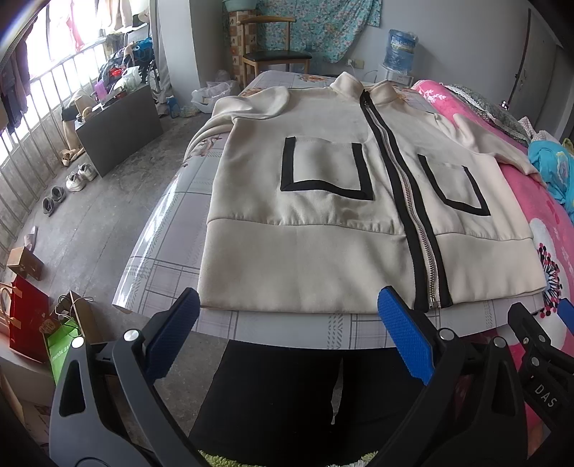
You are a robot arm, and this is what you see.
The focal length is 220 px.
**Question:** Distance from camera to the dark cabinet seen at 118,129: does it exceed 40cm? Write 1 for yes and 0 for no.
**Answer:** 1

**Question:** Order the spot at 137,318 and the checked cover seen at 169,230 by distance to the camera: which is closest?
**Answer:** checked cover seen at 169,230

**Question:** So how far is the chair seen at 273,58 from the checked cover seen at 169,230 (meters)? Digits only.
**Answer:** 1.397

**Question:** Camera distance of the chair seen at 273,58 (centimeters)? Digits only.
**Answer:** 109.8

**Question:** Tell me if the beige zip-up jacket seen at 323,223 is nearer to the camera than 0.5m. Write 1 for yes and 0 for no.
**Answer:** 1

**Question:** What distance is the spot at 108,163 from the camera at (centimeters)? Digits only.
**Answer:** 101.9

